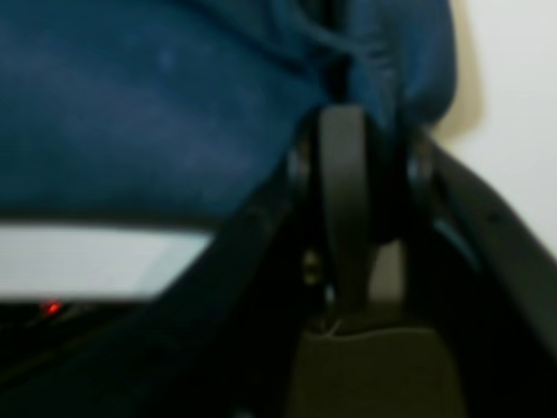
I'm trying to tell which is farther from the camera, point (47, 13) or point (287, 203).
Point (47, 13)
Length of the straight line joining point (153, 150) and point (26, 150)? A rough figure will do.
29 mm
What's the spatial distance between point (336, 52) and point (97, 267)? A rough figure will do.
76 mm
